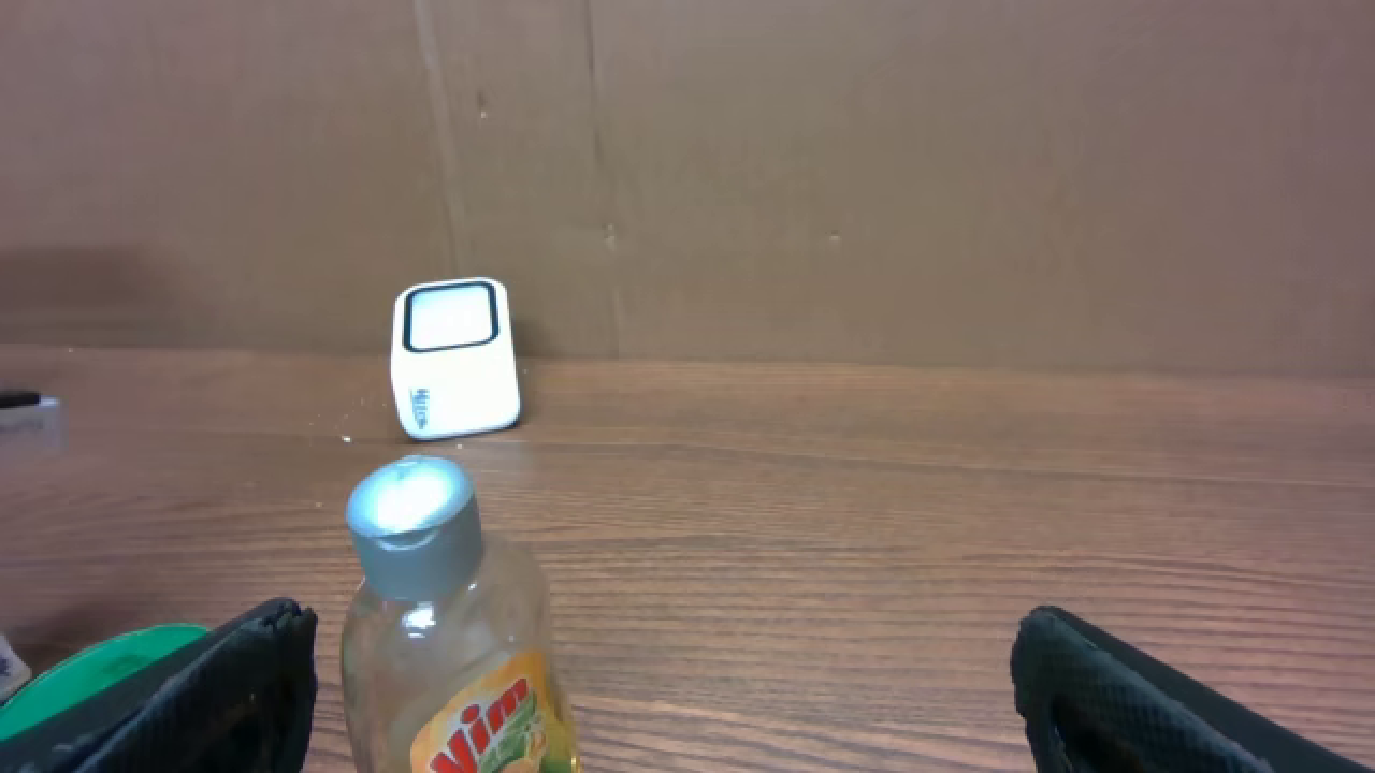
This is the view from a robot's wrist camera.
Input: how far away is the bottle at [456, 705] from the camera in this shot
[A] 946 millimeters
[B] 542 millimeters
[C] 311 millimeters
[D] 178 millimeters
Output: D
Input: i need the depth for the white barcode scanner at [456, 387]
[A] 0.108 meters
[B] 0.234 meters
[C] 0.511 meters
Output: C
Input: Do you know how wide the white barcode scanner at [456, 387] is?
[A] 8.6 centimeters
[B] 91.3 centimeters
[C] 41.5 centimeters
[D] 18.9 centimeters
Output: A
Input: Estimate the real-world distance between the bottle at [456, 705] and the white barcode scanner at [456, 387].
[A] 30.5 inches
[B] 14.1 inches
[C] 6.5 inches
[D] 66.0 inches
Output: B
